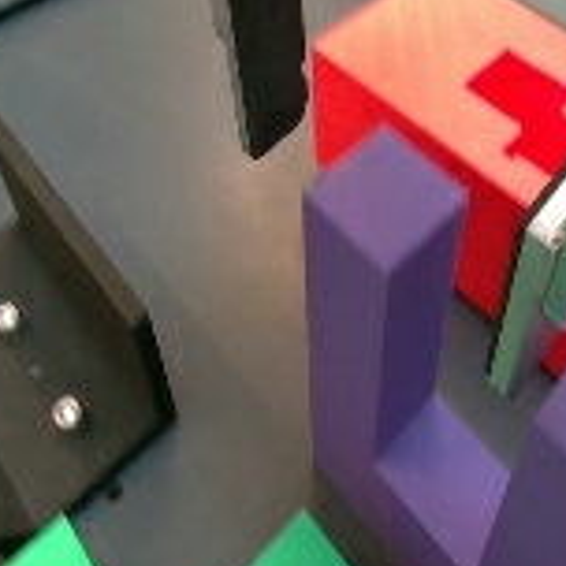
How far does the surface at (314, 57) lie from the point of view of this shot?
~27.1 centimeters
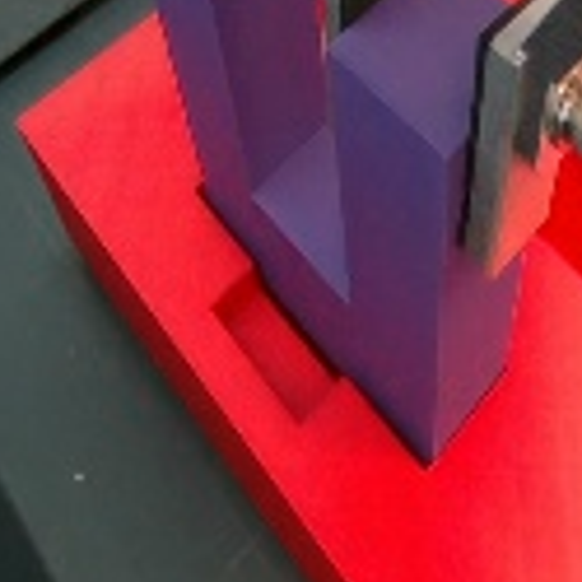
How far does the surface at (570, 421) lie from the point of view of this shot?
~19.0 centimeters
